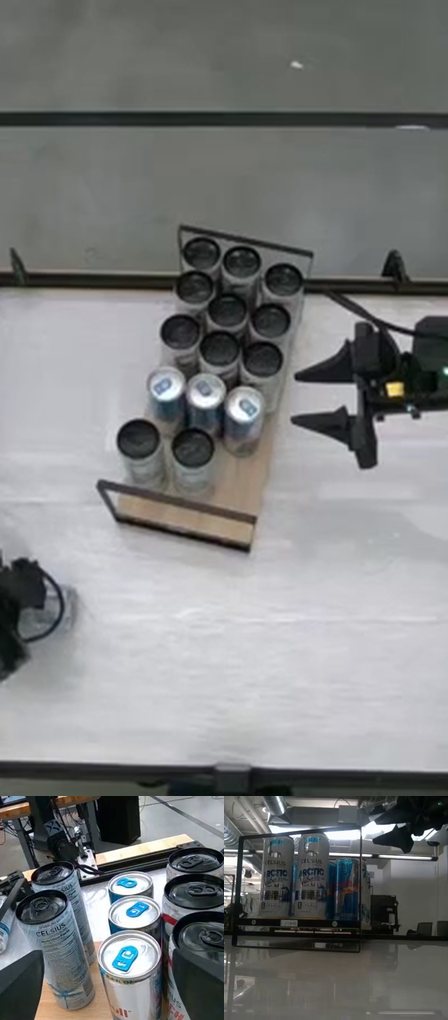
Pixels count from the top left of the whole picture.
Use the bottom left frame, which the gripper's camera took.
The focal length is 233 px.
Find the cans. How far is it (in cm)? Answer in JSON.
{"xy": [128, 974], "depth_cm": 18.1}
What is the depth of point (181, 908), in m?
0.201
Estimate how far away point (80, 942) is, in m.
0.258
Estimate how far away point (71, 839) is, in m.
0.585
